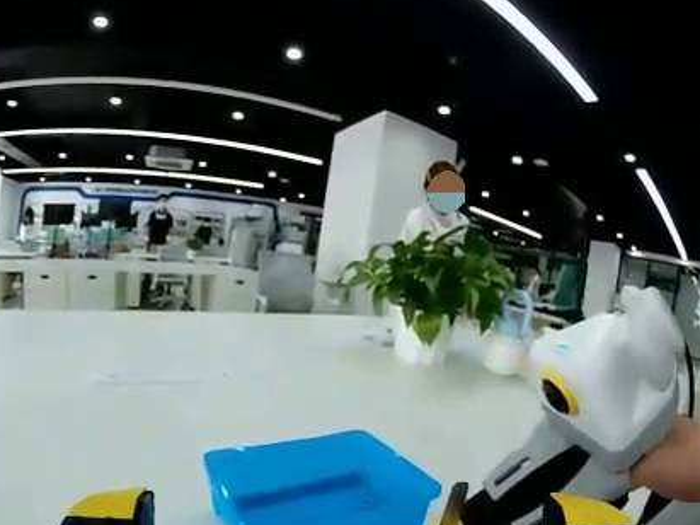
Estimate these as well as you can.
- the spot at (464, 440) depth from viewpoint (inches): 17.2
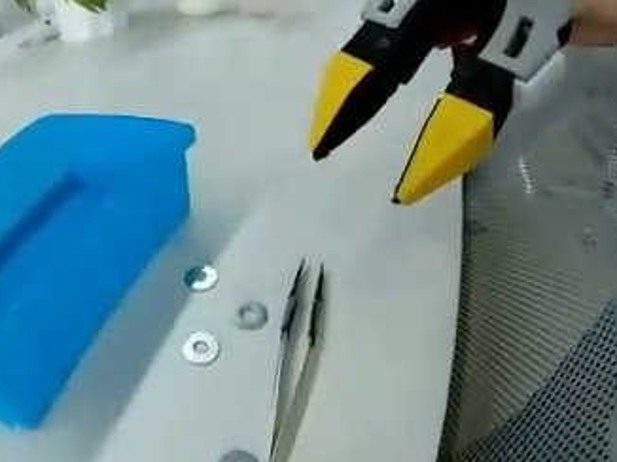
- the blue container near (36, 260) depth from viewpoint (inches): 7.4
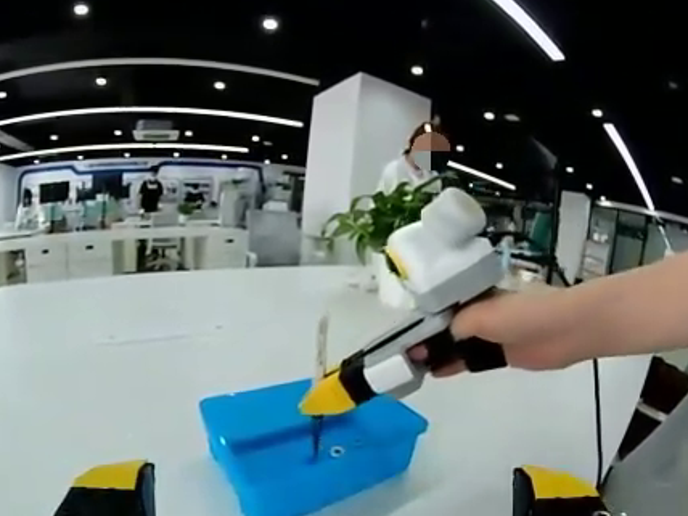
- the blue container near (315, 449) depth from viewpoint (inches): 10.9
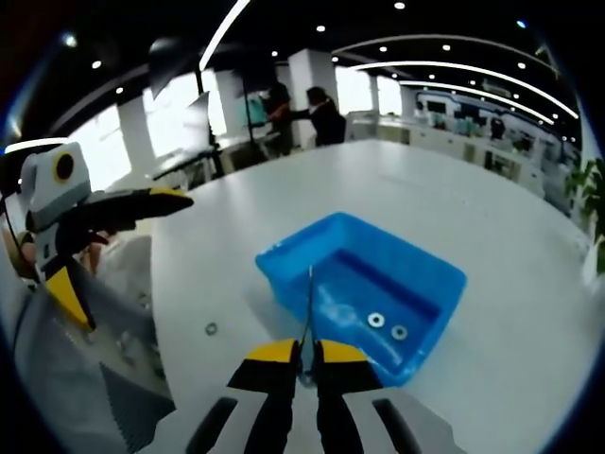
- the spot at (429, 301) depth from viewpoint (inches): 6.7
